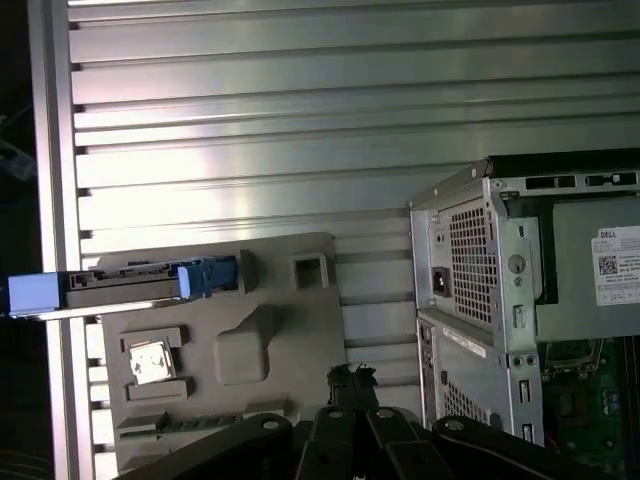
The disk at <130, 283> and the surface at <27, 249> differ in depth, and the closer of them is the disk at <130, 283>.
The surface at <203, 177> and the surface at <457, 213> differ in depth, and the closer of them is the surface at <457, 213>.
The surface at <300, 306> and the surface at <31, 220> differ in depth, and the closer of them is the surface at <300, 306>.
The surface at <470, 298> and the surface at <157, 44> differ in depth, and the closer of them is the surface at <470, 298>.
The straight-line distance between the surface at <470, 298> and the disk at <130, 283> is 22 cm.
